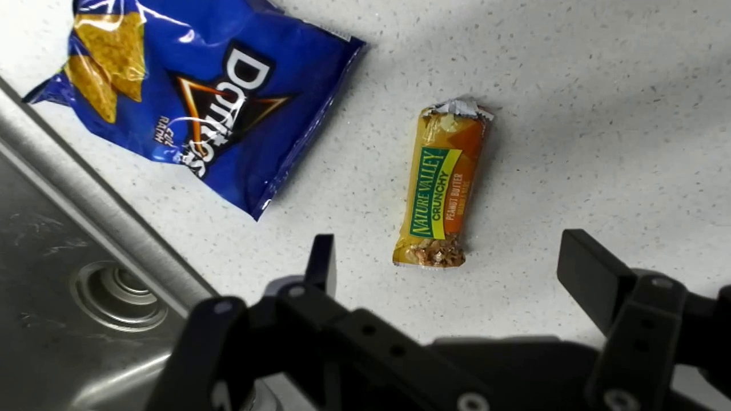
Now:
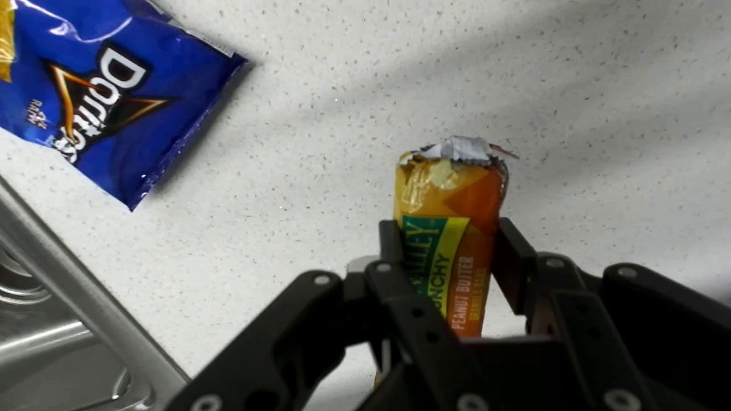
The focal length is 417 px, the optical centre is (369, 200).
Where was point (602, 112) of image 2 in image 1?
out of view
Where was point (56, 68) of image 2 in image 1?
[182, 80]
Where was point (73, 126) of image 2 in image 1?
[201, 138]
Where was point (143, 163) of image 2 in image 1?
[266, 168]
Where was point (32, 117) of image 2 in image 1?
[159, 136]
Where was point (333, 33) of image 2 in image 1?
out of view
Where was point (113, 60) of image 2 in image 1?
[239, 61]
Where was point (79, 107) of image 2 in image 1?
[205, 117]
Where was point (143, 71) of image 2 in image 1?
[267, 68]
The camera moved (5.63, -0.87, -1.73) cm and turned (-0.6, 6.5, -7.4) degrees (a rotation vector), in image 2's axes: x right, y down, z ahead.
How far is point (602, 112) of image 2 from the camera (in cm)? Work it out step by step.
Same point in image 1: out of view, so can't triangulate
Estimated depth: about 28.9 cm
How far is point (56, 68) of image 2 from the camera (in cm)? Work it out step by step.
Same point in image 1: (182, 80)
Lens distortion: small
Without the rotation = (182, 80) rotated by (0.6, -6.5, 7.4) degrees = (140, 40)
Parallax in x = 140 - 56 = 84 px
Pixels from centre = 140 - 369 = -229 px
Depth = (focal length * move right - pixels from centre * move ahead) / parallax = (417 * 5.63 - (-229) * (-1.73)) / 84 = (2347.71 - 396.17) / 84 = 1951.54 / 84 = 23.2 cm
